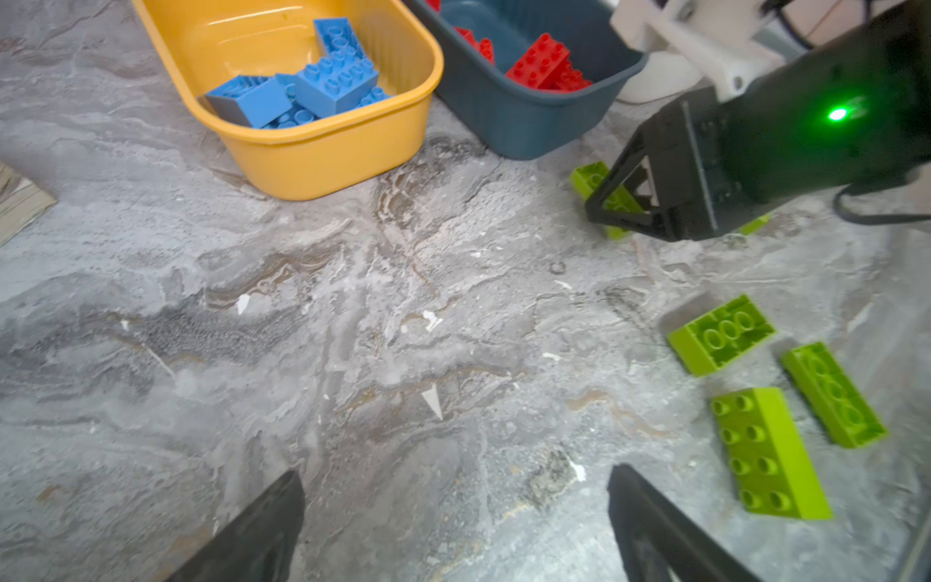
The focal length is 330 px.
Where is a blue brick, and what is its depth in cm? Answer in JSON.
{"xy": [334, 83], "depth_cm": 23.0}
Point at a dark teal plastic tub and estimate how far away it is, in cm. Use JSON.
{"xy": [525, 122], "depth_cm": 24.7}
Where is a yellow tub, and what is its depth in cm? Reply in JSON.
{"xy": [215, 39], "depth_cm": 29.6}
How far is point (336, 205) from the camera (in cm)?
24.6
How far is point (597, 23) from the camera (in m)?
0.30
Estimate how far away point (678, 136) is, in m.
0.16
